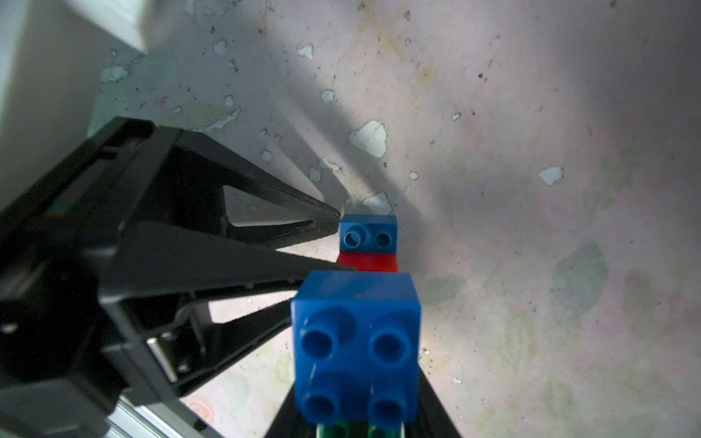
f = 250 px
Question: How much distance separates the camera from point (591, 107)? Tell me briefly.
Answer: Somewhere near 0.127 metres.

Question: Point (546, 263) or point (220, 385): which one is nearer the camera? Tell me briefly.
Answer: Closer: point (546, 263)

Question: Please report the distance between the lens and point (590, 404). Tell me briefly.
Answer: Approximately 0.169 metres.

